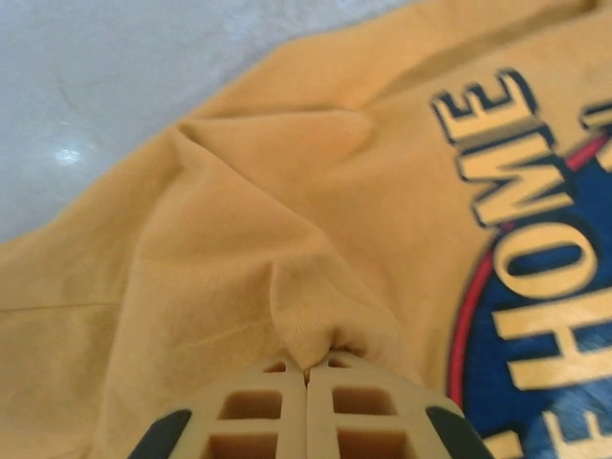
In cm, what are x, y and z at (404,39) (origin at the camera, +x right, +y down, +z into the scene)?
(3.6, -6.7, 13.2)

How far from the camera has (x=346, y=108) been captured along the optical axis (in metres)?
0.127

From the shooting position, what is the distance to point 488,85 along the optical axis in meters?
0.106

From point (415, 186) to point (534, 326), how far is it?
4.7cm

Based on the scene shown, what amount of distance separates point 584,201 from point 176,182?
114 mm

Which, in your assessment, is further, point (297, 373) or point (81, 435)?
point (81, 435)

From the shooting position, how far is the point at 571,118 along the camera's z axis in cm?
9.8

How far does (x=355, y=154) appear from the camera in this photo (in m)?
0.114

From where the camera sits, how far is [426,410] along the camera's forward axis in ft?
0.203

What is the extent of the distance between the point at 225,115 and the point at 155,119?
42 mm

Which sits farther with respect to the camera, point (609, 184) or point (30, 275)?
point (30, 275)

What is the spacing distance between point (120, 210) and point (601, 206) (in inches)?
5.49

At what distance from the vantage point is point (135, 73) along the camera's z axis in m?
0.154

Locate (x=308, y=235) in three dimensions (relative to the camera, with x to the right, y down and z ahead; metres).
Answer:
(0.002, 0.002, 0.101)

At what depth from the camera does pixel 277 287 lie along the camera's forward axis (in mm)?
91

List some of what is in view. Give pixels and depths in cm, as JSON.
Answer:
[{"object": "t-shirt", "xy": [239, 220], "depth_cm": 10.2}, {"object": "logo", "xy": [535, 287], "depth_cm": 9.4}]

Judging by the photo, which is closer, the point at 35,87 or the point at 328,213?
the point at 328,213

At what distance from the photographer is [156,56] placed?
0.504 ft
